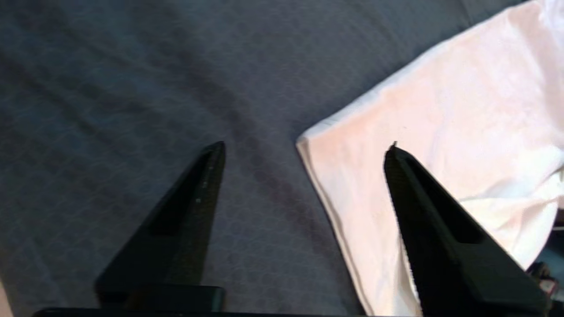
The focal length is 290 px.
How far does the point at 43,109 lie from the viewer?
104 millimetres

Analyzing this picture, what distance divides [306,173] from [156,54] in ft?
0.304

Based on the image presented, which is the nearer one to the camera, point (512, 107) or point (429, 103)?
point (429, 103)

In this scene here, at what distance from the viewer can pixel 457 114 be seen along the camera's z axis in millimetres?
253

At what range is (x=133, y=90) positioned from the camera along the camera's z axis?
113mm

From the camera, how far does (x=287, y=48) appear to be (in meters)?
0.149

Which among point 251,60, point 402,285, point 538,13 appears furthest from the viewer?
point 538,13

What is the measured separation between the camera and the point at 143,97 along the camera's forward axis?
0.115m

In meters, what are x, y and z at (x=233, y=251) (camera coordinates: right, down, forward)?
(-0.024, 0.043, 0.140)

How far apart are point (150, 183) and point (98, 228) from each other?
0.087ft

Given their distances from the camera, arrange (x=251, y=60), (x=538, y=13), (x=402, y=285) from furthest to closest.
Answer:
(x=538, y=13) → (x=402, y=285) → (x=251, y=60)

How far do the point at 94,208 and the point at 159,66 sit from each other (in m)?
0.063

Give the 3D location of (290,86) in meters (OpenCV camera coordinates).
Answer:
(0.004, -0.040, 0.150)

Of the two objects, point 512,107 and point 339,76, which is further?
point 512,107

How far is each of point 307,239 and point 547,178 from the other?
0.423 m

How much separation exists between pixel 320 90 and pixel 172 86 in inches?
3.17

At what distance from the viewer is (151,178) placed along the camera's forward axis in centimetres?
11.9

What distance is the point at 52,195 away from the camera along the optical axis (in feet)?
0.358

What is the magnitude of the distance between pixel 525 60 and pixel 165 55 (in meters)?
0.403

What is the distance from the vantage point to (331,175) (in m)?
0.169

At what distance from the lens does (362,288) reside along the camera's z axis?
0.618 ft

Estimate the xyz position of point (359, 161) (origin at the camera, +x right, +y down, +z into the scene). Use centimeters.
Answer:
(5.0, -0.1, 18.3)

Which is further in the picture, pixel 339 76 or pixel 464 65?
pixel 464 65
